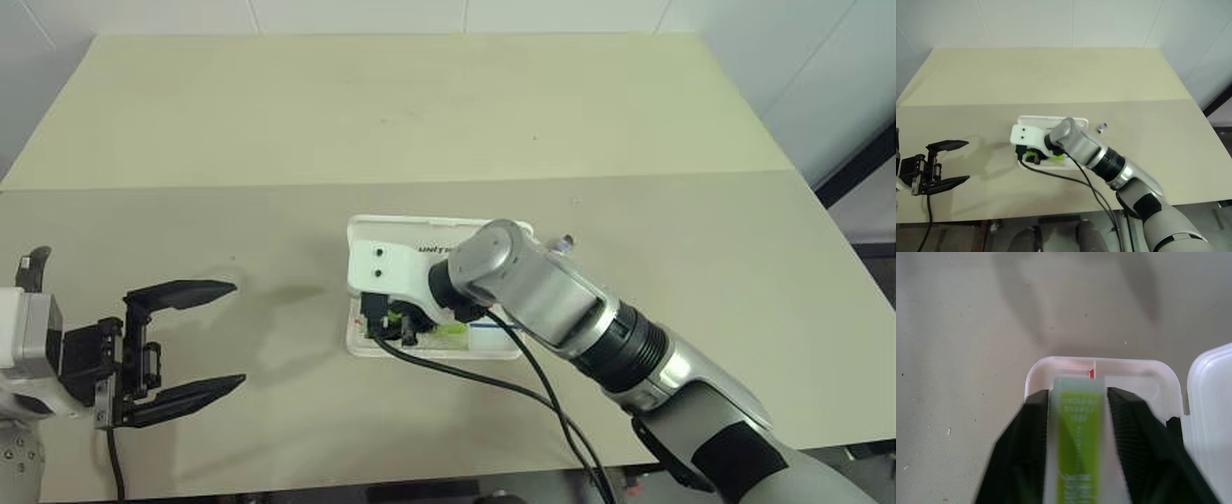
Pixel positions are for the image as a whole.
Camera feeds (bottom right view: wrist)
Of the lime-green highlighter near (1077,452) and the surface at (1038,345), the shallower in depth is the lime-green highlighter near (1077,452).
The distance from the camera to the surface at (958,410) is 11.9 centimeters.
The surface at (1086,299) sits 13.7 centimeters from the camera.
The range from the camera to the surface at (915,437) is 11.4 centimeters.
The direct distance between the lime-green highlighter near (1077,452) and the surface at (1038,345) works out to 7.1 centimeters.
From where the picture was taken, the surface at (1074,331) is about 13.2 centimeters away.
